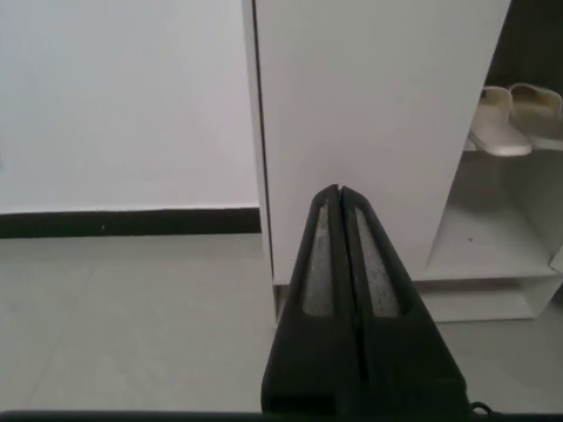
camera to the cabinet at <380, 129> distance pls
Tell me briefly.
The cabinet at <380, 129> sits about 17.1 inches away.
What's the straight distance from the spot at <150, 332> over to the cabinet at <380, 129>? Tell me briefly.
About 21.7 inches apart.
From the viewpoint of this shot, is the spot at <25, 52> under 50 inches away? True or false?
True
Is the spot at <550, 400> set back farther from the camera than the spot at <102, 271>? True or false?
False
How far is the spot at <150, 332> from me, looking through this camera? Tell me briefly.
About 28.4 inches.
